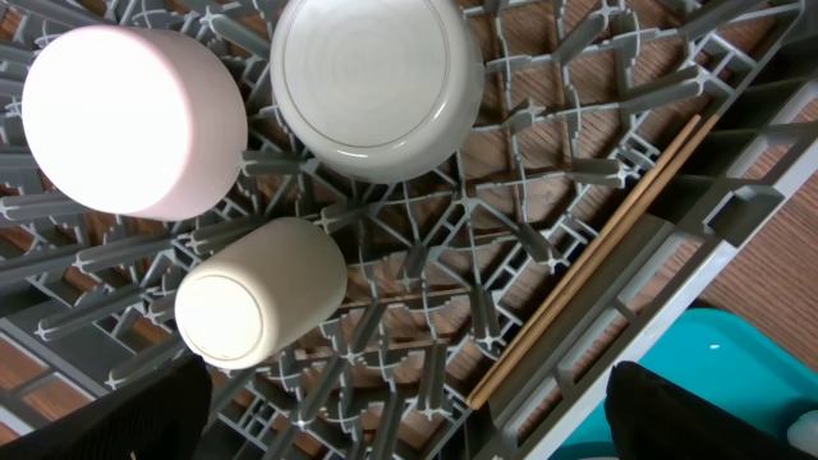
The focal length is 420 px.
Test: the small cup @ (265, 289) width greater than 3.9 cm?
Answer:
Yes.
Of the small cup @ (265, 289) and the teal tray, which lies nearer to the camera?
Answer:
The small cup.
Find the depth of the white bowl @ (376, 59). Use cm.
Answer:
19.8 cm.
